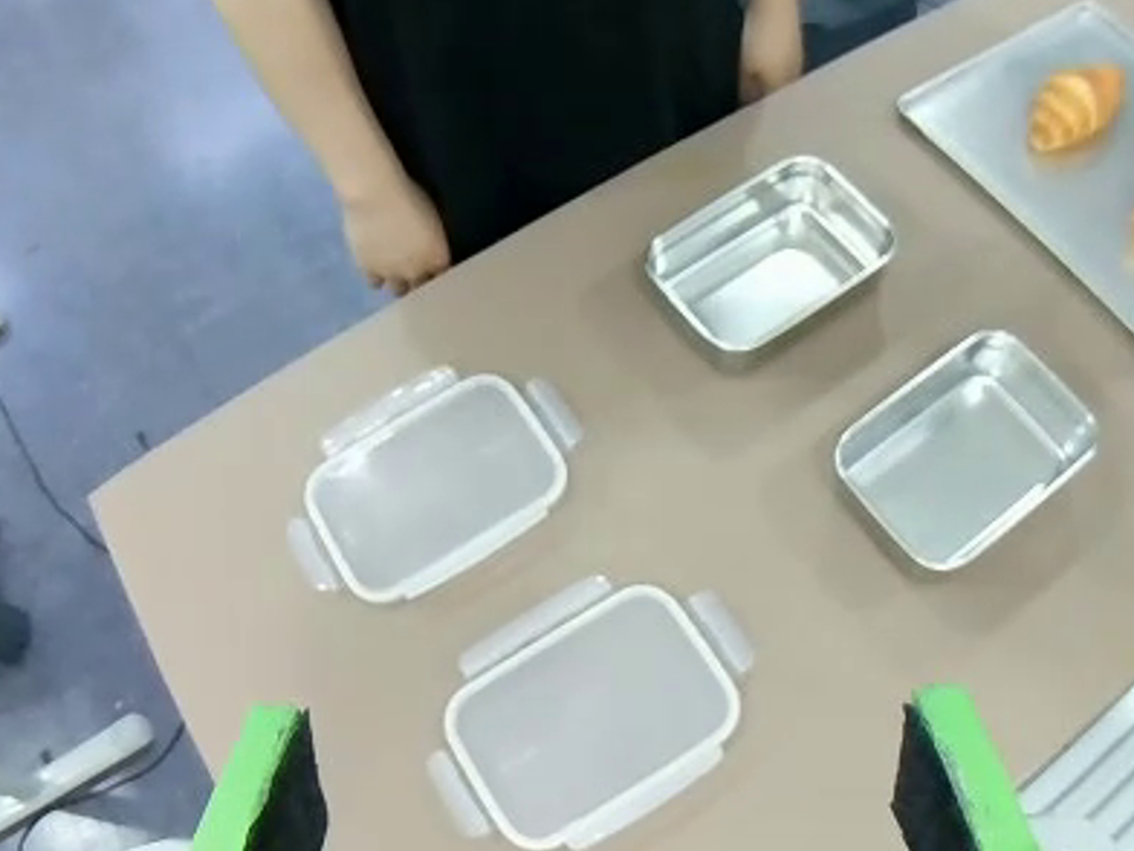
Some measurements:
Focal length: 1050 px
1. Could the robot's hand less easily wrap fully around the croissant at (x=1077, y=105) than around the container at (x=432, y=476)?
no
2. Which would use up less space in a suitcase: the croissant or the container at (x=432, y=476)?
the croissant
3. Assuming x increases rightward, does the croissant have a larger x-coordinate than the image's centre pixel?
yes
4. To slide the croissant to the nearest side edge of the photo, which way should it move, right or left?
right
